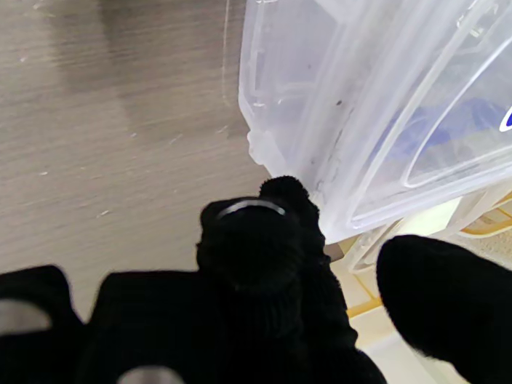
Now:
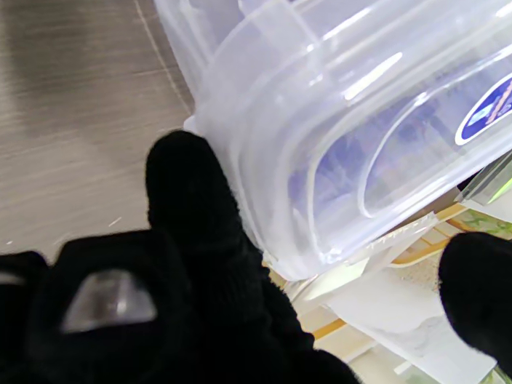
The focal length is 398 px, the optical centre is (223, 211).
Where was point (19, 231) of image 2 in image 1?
[139, 121]
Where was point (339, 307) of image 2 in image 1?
hidden
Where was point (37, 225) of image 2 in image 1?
[155, 117]
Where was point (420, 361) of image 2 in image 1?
hidden
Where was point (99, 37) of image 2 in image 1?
out of view
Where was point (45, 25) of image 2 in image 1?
out of view
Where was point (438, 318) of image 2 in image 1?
out of view
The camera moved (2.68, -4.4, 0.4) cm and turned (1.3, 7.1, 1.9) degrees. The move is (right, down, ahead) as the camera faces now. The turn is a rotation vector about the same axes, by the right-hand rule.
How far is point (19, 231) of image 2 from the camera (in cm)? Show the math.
Match in image 1: (139, 121)
Lens distortion: small
Corrected for the turn = (139, 121) rotated by (-1.3, -7.1, -1.9) degrees = (83, 131)
Disparity in y = 131 − 231 = -100 px
Pixels from centre = 131 − 211 = -80 px
Depth = (focal length × move down − pixels from centre × move ahead) ÷ disparity = (398 × (-4.4) − (-80) × 0.4) ÷ (-100) = (-1751.2 − (-32)) ÷ (-100) = -1719.2 ÷ (-100) = 17.2 cm
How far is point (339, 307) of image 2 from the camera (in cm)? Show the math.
Match in image 1: hidden, so can't triangulate
Depth by eye ≈ 52.0 cm
